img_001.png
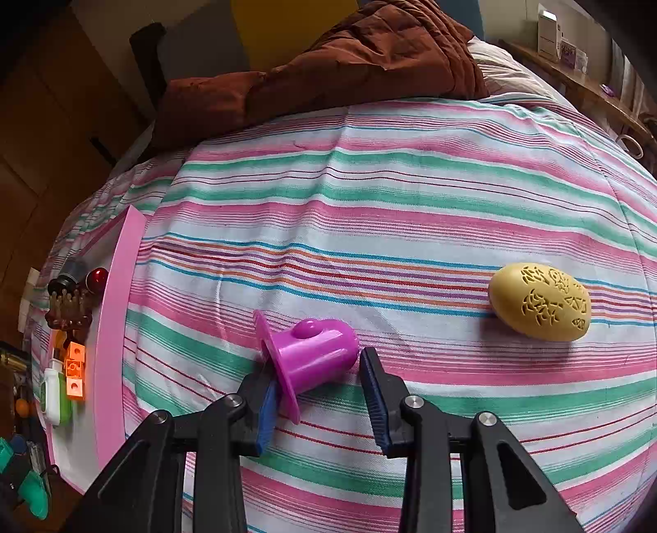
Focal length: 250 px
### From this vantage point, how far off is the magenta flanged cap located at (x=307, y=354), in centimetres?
approximately 9.9 cm

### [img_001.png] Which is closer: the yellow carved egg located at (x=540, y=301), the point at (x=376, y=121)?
the yellow carved egg located at (x=540, y=301)

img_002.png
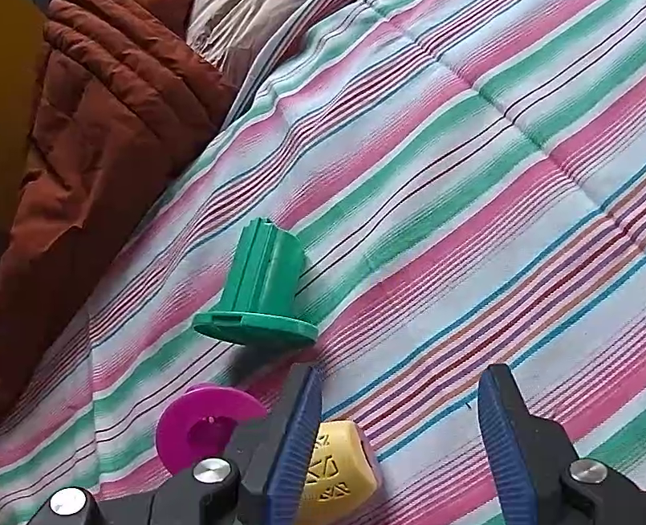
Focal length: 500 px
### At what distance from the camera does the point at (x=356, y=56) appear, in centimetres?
approximately 32.4 cm

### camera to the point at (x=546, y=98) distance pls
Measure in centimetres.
approximately 22.5 cm

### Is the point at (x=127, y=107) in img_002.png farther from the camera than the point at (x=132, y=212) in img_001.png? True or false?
true

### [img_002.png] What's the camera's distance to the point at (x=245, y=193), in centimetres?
approximately 32.8 cm

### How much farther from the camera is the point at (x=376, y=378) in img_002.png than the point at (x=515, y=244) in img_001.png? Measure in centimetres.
8.1 cm

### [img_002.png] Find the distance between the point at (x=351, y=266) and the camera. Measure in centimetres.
approximately 24.9 cm

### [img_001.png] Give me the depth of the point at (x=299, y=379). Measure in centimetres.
approximately 9.7 cm

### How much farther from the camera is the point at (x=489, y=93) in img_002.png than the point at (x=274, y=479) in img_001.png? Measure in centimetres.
14.1 cm

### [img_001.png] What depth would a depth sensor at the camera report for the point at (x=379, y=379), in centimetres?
approximately 9.5 cm

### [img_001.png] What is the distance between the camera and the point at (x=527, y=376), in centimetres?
approximately 9.9 cm

